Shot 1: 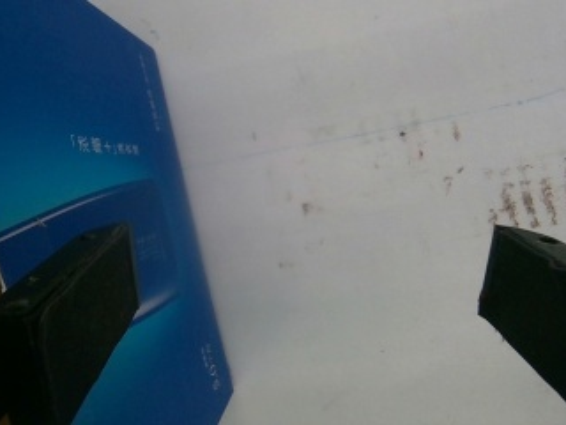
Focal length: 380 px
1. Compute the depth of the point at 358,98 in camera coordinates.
242 millimetres.
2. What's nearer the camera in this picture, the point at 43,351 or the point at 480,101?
The point at 43,351.
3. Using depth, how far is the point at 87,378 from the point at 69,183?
94 millimetres.
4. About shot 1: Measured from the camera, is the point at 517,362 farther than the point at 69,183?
Yes.
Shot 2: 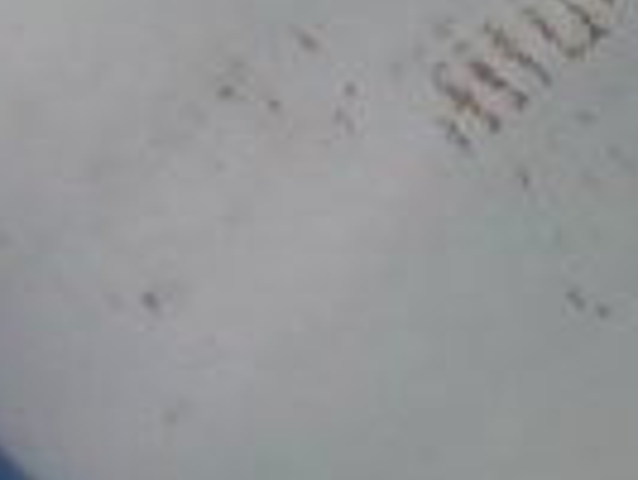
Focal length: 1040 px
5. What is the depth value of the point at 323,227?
366 millimetres.
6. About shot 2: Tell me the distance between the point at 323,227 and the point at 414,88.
56 millimetres.
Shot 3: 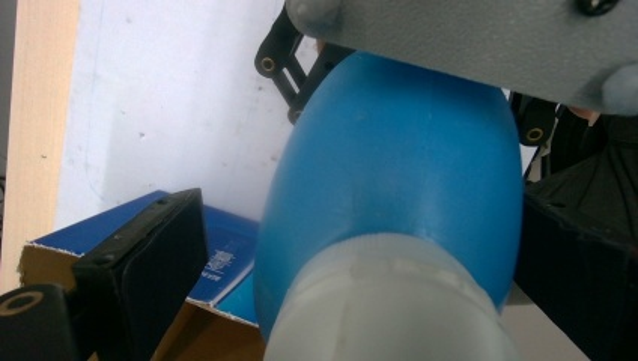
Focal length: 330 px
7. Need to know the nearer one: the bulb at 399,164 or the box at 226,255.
The bulb.
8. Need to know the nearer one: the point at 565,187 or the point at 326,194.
The point at 326,194.
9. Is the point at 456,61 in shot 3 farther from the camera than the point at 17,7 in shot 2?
No.
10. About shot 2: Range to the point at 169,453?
365 millimetres.
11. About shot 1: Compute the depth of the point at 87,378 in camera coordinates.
71 millimetres.
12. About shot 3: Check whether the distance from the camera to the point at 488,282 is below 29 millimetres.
No.
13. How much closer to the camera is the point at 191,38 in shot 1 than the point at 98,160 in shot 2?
112 millimetres.
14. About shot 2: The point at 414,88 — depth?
366 millimetres.
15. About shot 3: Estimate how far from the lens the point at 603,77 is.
71 millimetres.
